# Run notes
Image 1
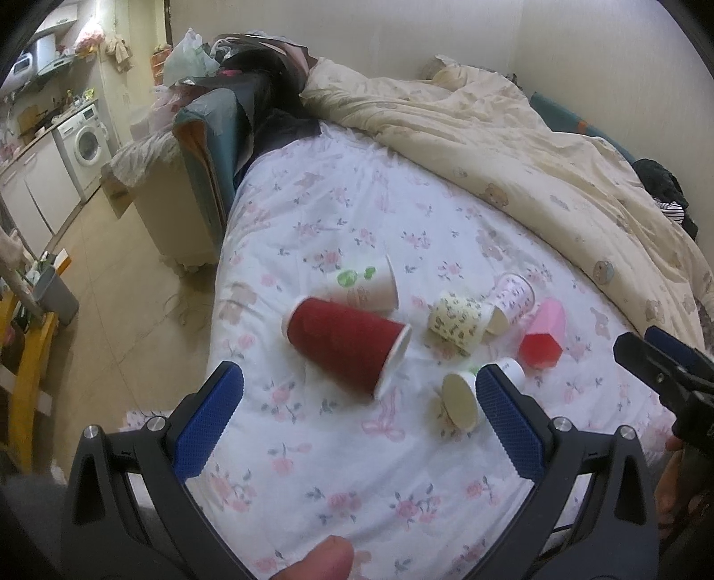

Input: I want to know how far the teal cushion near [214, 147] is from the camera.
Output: 38.8 centimeters
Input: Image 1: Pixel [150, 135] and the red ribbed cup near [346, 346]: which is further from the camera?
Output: Pixel [150, 135]
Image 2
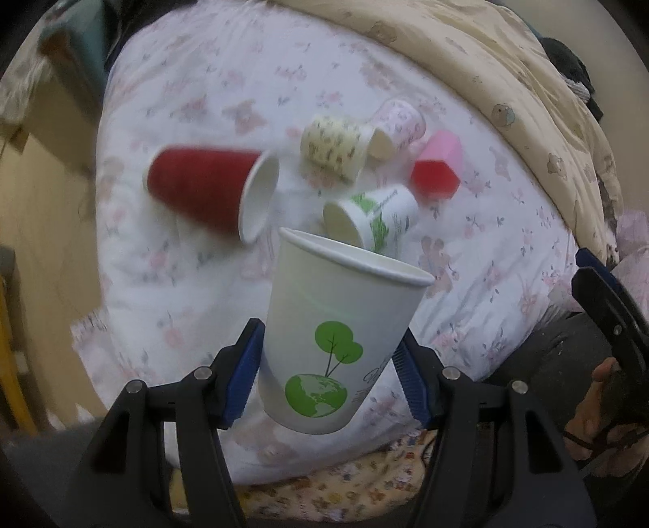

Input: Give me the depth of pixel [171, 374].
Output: 18.4 centimeters
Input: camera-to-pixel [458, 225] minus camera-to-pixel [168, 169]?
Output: 12.3 centimeters
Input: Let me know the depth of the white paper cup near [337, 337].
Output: 7.7 centimeters
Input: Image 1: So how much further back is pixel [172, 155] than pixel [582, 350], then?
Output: 19.1 centimeters
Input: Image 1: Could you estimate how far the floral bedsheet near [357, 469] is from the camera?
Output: 22.9 centimeters
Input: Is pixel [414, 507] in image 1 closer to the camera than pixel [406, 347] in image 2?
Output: No
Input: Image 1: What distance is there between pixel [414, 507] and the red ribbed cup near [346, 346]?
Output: 18.5 centimeters
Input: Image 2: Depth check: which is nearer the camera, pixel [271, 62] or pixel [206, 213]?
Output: Pixel [206, 213]
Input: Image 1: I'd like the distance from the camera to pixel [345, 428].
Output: 26.1 centimeters
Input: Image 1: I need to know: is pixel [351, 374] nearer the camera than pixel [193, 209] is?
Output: Yes
